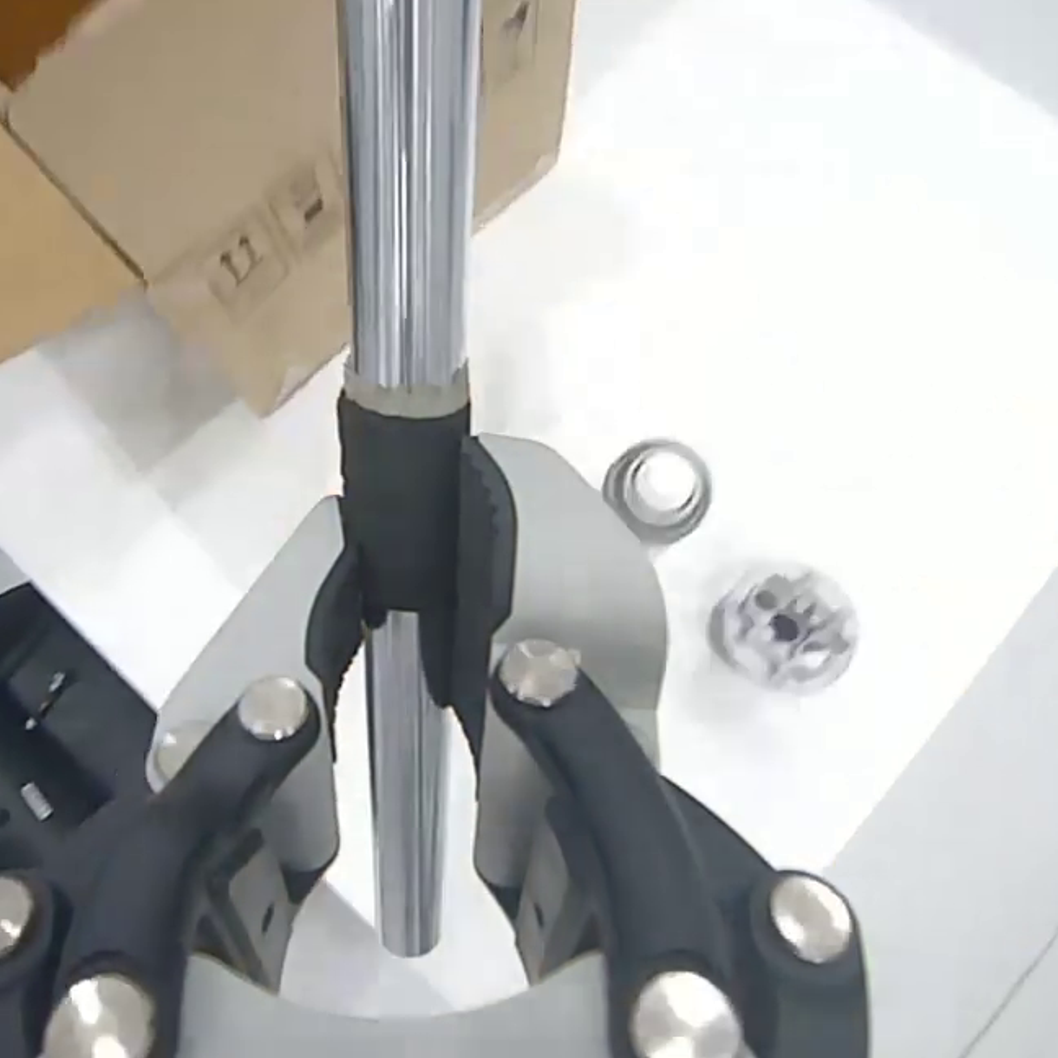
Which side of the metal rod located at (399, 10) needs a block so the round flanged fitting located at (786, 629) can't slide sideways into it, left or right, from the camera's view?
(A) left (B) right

B

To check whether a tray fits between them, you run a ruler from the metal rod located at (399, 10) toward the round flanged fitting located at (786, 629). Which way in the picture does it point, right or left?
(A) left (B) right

B

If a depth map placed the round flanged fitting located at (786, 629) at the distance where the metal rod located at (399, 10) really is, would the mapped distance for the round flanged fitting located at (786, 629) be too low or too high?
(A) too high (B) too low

B

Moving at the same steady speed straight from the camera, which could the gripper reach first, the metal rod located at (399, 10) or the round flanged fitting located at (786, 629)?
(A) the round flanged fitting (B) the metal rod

B

